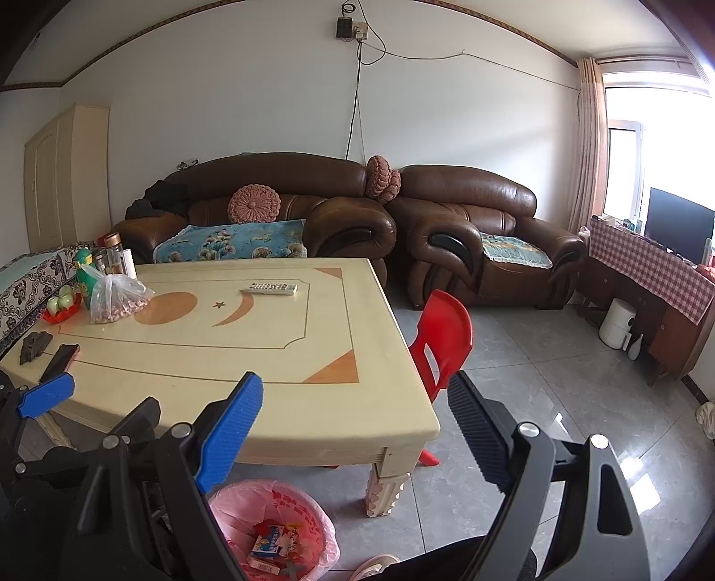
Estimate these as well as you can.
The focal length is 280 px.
Input: What depth would a depth sensor at the camera report for the point at x=406, y=95?
Output: Approx. 1.79 m.
Input: Which object has the greater depth, the point at x=309, y=216 or the point at x=274, y=380?
Output: The point at x=309, y=216.
Input: How far is the point at x=480, y=259 from where the picture was taken?
Output: Approx. 1.52 m.
